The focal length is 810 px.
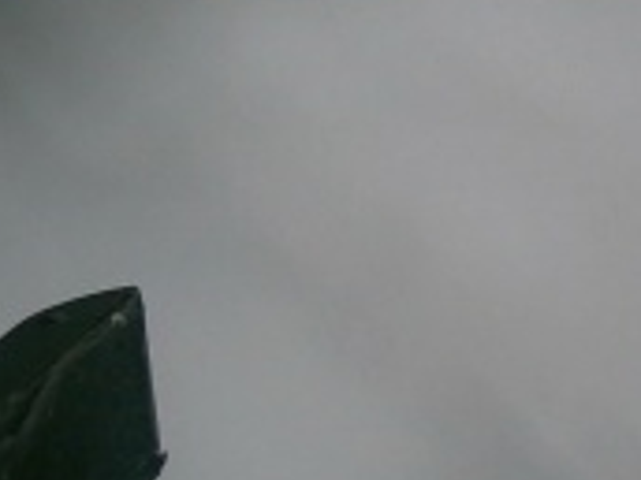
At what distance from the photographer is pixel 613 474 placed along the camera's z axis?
0.548 feet

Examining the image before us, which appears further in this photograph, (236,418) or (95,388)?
(236,418)

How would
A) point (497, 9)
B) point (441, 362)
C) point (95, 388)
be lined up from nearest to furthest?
point (95, 388) → point (441, 362) → point (497, 9)

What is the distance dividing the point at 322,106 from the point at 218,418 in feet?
0.308

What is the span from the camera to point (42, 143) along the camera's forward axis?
0.249 metres

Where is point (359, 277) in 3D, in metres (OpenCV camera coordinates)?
(0.011, 0.009, 0.205)

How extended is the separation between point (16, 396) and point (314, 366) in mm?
127

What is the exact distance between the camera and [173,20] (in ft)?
0.868

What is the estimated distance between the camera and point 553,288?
0.630 ft

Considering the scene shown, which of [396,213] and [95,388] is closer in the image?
[95,388]

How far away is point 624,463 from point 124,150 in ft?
0.522

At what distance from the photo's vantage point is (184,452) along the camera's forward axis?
0.629 feet

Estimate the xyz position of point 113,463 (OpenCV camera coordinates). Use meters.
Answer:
(-0.020, 0.022, 0.084)

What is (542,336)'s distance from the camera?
18.7cm

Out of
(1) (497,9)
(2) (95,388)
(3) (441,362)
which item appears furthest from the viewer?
(1) (497,9)

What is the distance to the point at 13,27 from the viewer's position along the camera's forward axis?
0.907 feet

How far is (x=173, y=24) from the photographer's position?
26.4cm

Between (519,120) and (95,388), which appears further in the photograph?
(519,120)

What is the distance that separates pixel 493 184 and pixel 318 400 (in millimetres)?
72

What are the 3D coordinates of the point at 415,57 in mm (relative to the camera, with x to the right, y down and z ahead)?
(29, -54, 239)

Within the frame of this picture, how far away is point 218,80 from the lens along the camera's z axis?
0.816 ft
